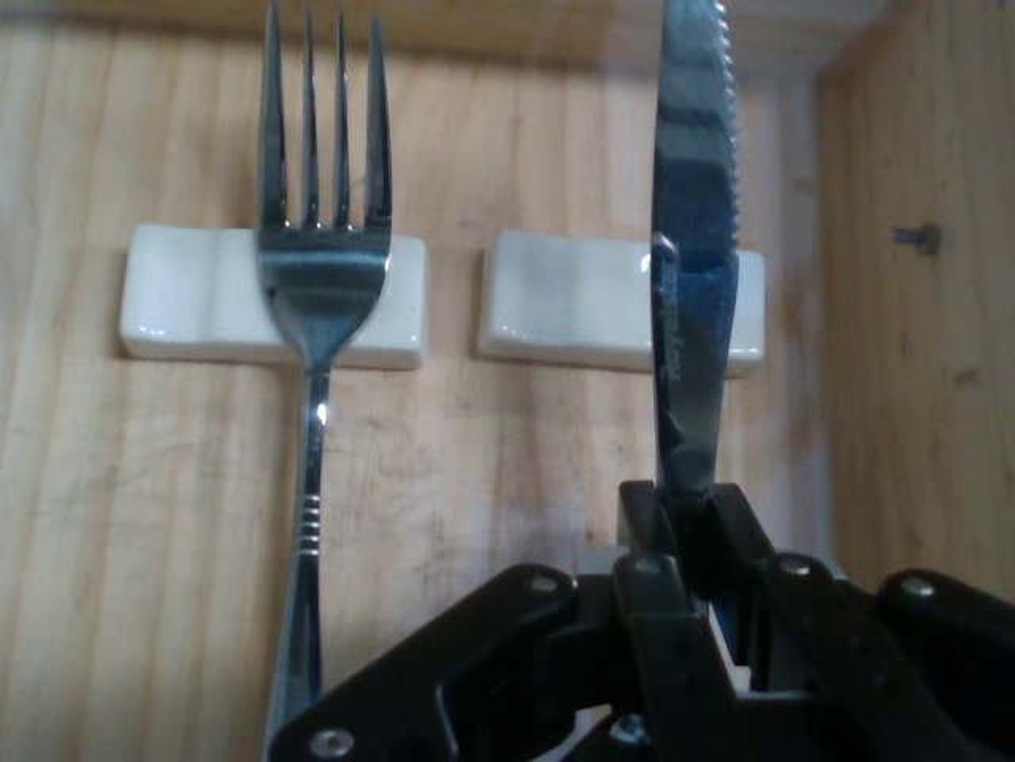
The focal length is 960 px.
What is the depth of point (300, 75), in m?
0.267
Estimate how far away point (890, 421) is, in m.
0.250
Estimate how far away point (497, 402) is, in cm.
26.2
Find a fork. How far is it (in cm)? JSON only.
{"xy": [322, 270], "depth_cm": 24.2}
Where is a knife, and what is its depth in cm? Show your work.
Pixel: (692, 429)
Endpoints: (651, 266), (736, 266)
Size in the image = 736 - 651 = 85 px
Physical size ≈ 1.5 cm
Depth = focal length · physical size / size in the image = 960 · 1.5 / 85 = 16.9 cm
